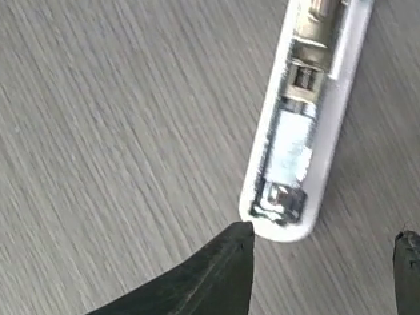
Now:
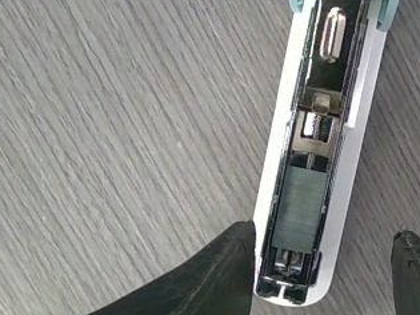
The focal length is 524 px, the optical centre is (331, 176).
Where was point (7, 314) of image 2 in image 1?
[35, 240]
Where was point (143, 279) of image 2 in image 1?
[153, 215]
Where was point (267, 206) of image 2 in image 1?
[260, 147]
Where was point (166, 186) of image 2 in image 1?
[178, 134]
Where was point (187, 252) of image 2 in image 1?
[192, 193]
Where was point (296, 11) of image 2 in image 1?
out of view
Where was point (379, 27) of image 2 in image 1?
out of view
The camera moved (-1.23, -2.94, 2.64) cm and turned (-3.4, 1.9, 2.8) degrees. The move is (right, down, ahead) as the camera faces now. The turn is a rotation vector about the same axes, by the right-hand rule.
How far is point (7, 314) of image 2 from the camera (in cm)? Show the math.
Same point in image 1: (35, 240)
Lens distortion: too large to triangulate
Depth by eye ≈ 18.6 cm
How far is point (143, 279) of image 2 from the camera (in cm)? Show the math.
Same point in image 1: (153, 215)
Lens distortion: small
Without the rotation = (153, 215) rotated by (3.4, -1.9, -2.8) degrees = (135, 193)
Shift in y = 193 - 279 = -86 px
Pixels from centre = 193 - 176 = 17 px
Depth = (focal length * move down - pixels from centre * move ahead) / shift = (524 * (-2.94) - 17 * 2.64) / (-86) = (-1540.56 - 44.88) / (-86) = -1585.44 / (-86) = 18.4 cm
